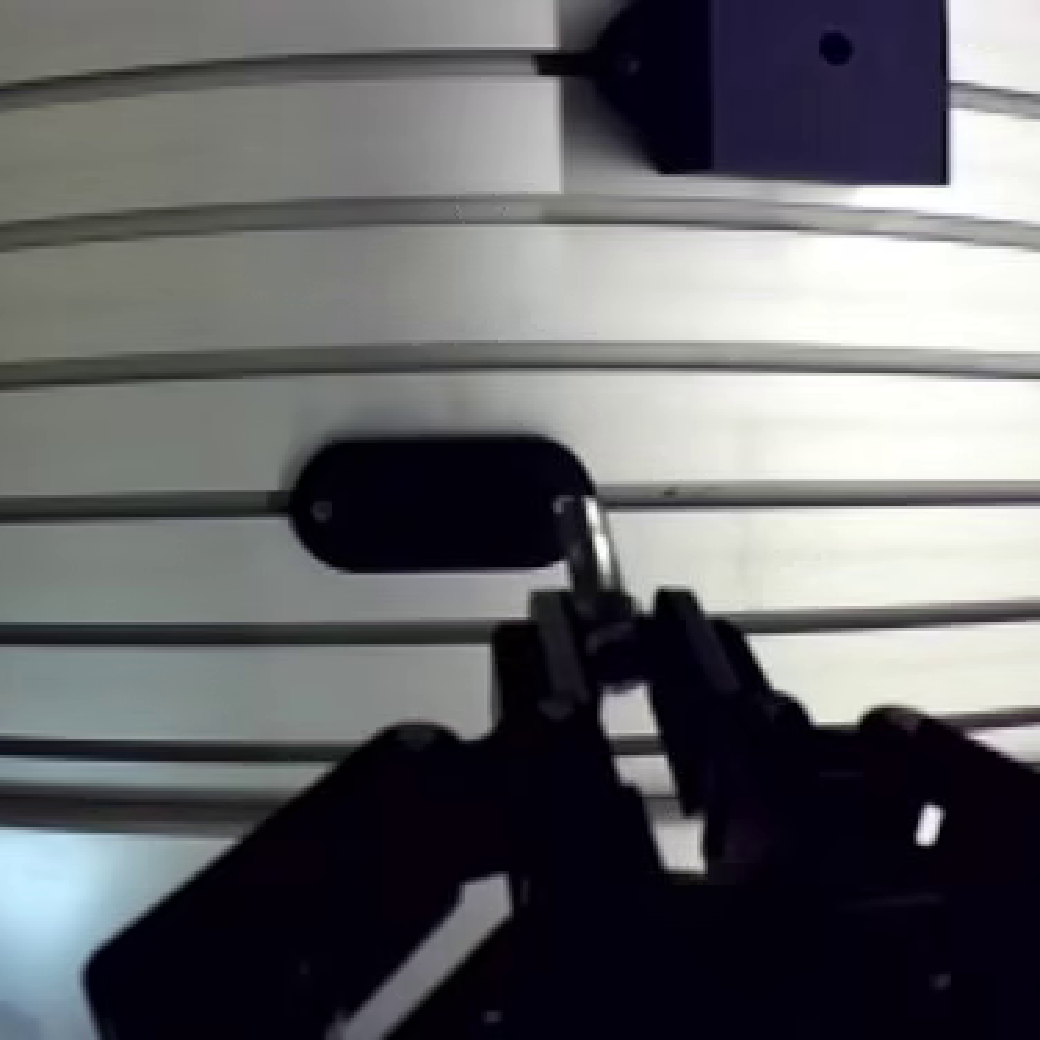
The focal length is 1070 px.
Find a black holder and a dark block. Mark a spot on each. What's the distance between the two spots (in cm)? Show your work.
Black holder: at (421, 504), depth: about 35.8 cm
Dark block: at (756, 114), depth: about 26.4 cm
Offset across the image: about 13.9 cm
Depth offset = 35.8 - 26.4 = 9.4 cm
Total distance = sqrt(offset across the image^2 + depth offset^2) = sqrt(13.9^2 + 9.4^2) = 16.8 cm
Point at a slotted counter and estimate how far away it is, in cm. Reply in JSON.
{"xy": [89, 308], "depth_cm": 35.0}
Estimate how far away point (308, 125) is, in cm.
33.1
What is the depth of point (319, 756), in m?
0.40
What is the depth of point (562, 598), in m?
0.17
